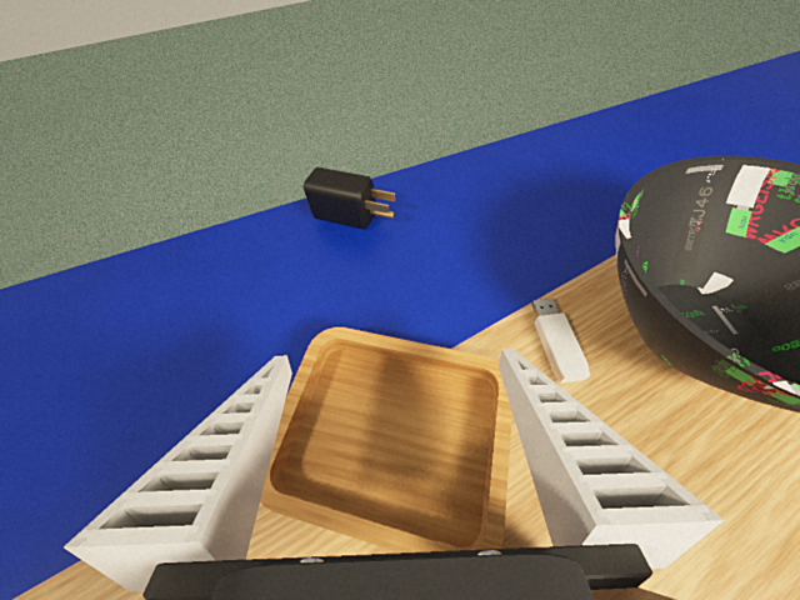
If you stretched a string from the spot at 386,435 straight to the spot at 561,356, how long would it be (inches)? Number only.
4
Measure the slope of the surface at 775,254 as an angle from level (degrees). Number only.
57
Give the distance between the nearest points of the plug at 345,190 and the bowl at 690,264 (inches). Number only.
5
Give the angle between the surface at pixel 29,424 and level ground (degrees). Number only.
0
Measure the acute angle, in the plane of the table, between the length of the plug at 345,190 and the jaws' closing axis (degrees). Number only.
22
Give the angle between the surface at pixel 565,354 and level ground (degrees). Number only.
0
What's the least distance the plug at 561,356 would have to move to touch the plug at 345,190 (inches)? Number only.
4
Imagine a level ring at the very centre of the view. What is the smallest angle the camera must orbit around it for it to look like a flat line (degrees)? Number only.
56
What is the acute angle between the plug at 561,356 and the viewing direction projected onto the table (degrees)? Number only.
1
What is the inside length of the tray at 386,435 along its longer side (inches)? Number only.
4
